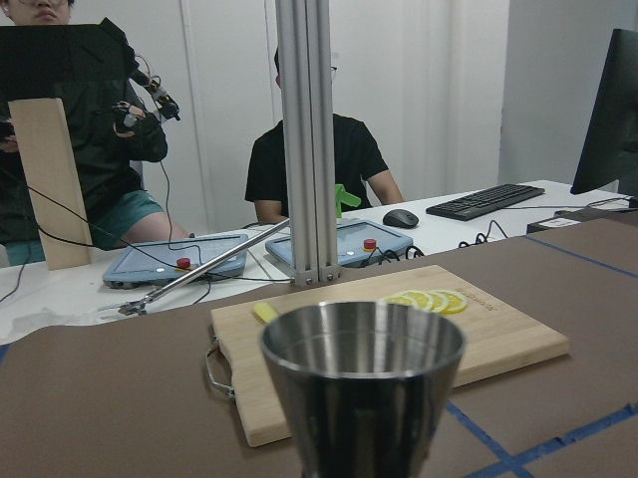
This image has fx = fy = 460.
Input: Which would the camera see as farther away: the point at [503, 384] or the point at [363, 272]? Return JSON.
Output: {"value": "point at [363, 272]"}
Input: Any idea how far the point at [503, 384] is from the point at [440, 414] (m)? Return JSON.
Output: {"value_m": 0.281}
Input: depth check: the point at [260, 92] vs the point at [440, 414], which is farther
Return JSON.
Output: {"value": "point at [260, 92]"}
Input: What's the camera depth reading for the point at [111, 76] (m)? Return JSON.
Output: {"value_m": 1.048}
